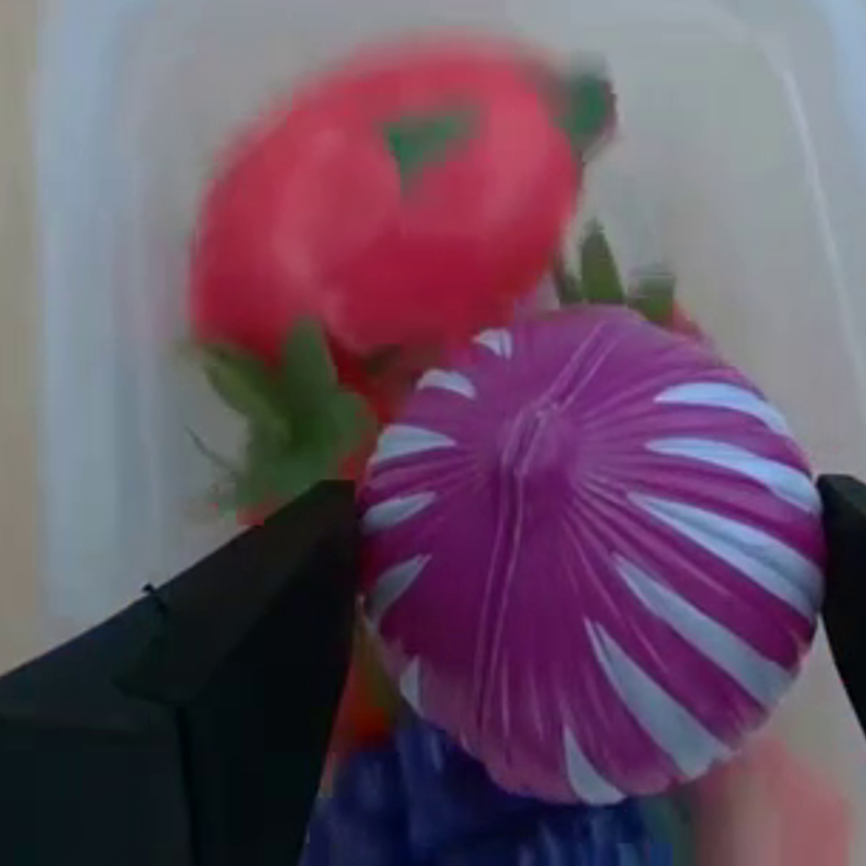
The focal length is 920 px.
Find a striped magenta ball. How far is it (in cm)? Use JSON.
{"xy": [594, 540], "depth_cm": 8.8}
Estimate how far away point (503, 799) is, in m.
0.118
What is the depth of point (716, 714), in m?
0.089
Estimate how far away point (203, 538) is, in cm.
15.9
